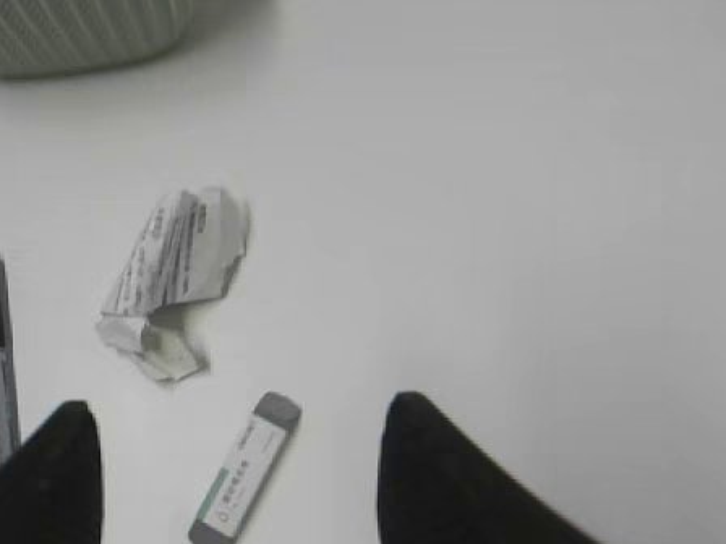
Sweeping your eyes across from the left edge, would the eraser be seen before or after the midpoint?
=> Before.
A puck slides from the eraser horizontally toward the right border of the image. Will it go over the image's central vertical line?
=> Yes.
